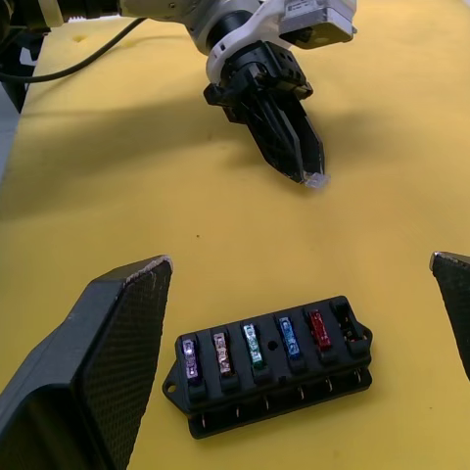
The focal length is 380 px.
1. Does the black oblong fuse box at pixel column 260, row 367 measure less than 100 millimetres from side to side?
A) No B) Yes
B)
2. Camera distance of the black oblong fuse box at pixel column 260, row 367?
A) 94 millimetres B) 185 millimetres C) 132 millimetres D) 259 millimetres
B)
